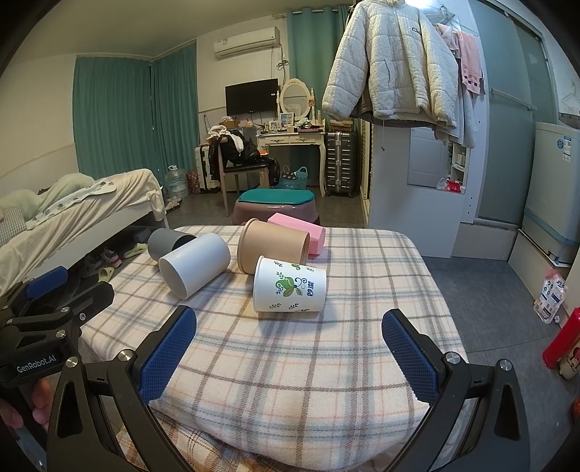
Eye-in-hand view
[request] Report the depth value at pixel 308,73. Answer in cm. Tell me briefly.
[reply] 211 cm or so.
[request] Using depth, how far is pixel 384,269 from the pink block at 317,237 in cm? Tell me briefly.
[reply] About 12 cm.
